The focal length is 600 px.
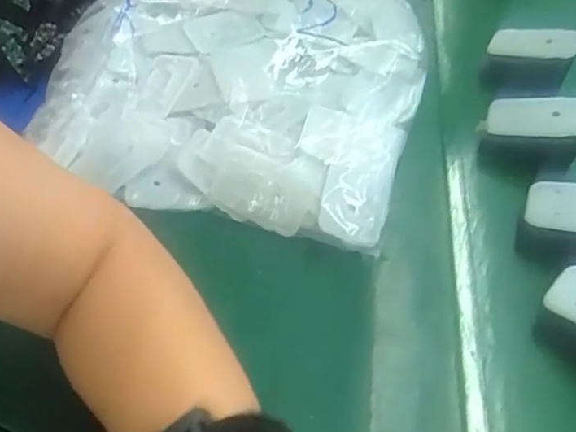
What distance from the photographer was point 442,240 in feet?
1.409

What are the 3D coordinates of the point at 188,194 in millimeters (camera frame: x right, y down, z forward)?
(-70, -15, 411)

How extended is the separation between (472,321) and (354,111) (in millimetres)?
158

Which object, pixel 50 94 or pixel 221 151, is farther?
pixel 50 94

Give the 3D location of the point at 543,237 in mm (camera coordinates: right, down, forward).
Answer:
(163, 12, 406)

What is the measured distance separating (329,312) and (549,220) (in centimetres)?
16.0

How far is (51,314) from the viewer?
271 millimetres

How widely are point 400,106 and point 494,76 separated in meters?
0.112

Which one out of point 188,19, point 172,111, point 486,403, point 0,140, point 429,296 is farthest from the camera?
point 188,19

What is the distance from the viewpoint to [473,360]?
0.371 m

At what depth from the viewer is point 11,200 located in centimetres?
24.5

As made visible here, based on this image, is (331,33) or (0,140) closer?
(0,140)

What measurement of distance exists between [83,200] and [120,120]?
169 mm

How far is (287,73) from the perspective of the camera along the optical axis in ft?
1.499

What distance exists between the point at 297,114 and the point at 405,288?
0.469 ft

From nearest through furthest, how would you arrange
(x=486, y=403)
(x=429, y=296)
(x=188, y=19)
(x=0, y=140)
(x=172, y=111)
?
(x=0, y=140), (x=486, y=403), (x=429, y=296), (x=172, y=111), (x=188, y=19)

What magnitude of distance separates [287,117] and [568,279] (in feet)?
0.678

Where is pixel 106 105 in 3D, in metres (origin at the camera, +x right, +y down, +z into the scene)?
(-0.141, -0.086, 0.447)

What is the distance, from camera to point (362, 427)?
0.333 m

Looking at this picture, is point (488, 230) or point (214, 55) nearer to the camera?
point (488, 230)

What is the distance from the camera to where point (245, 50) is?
1.614ft

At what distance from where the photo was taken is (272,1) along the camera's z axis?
530 mm

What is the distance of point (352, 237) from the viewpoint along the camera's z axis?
0.387 m
